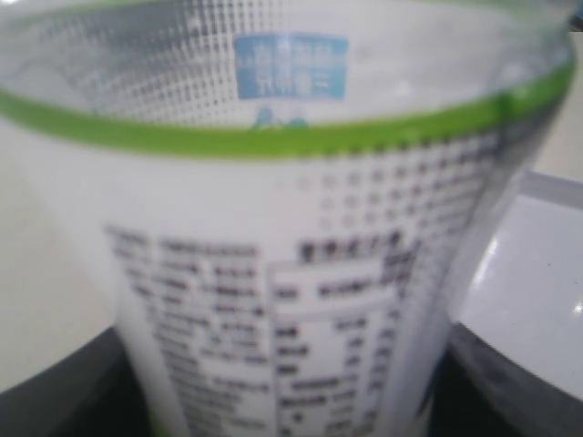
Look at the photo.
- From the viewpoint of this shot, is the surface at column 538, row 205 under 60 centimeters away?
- yes
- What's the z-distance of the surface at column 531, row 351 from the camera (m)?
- 0.178 meters
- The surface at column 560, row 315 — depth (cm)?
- 19.2 centimeters
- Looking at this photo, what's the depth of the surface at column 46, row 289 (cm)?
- 22.3 centimeters
